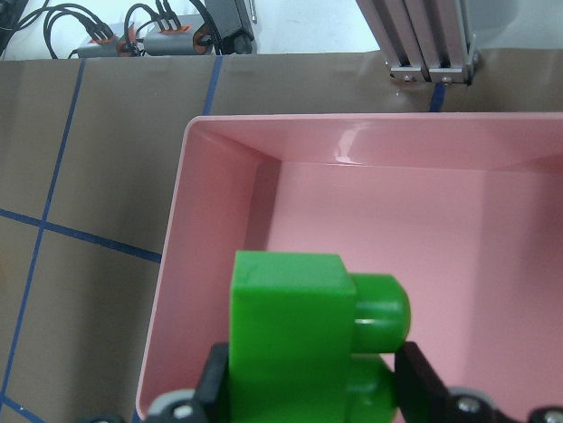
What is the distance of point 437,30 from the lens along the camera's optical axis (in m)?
0.29

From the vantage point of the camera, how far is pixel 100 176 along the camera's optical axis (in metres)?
0.54

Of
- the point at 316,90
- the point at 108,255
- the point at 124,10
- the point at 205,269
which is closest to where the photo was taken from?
the point at 205,269

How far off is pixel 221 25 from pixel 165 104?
130mm

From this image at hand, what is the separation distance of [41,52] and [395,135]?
0.74 metres

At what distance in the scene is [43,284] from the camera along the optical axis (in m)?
0.56

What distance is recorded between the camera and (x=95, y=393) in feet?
1.60

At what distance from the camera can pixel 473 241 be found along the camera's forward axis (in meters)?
0.33

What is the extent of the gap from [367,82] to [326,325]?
1.006 ft

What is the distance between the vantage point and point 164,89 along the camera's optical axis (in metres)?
0.51

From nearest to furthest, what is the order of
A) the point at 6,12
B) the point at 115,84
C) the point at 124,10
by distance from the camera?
the point at 115,84 → the point at 124,10 → the point at 6,12

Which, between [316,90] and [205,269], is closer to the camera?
[205,269]

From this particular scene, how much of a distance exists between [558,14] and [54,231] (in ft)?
2.04

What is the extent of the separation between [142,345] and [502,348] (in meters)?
0.36

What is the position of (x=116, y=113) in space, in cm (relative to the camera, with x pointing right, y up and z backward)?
(-21.3, 12.6, -54.3)

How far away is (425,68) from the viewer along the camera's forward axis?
0.34 m

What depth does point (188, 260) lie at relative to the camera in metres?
0.36

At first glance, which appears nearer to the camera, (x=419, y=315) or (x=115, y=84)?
(x=419, y=315)

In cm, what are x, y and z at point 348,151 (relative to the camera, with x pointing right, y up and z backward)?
(5.6, 5.0, -35.0)

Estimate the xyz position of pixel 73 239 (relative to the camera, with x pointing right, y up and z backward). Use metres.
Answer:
(-0.269, -0.036, -0.545)

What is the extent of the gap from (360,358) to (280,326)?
0.133ft

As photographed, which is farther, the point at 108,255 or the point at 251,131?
the point at 108,255

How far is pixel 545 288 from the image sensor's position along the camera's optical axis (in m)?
0.30
